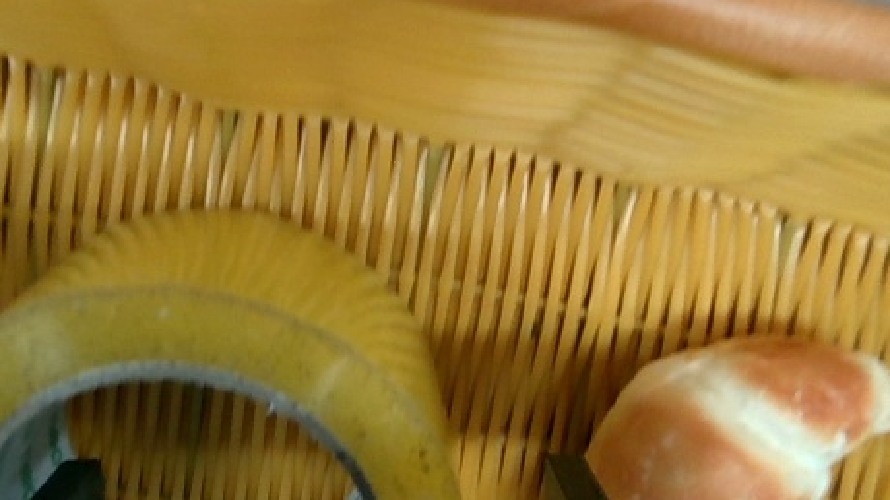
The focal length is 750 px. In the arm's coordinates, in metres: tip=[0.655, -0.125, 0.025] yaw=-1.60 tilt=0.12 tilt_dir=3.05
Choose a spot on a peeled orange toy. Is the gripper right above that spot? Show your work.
Peeled orange toy: pixel (741, 448)
Where the gripper would land: (331, 428)
Gap right in the image ≈ 0.083 m
Gap up in the image ≈ 0.012 m (measured parallel to the ground, though from here the point appears below the landing spot)
Image right, in the arm's axes = (cos(yaw), sin(yaw)) = (cos(-1.60), sin(-1.60)) = (-0.029, -1.000)
Image up, in the arm's axes = (-sin(yaw), cos(yaw)) = (1.000, -0.029)
Move = gap right × image right + gap up × image up = 0.083 × (-0.029, -1.000) + 0.012 × (1.000, -0.029) = (0.010, -0.083) m
Goal = tip + move = (0.655, -0.125) + (0.010, -0.083) = (0.665, -0.208) m
Length of the move = √(0.010² + (-0.083)²) = 0.084 m
Lined up (within 0.02 m)? 0.084 ≥ 0.02, so no
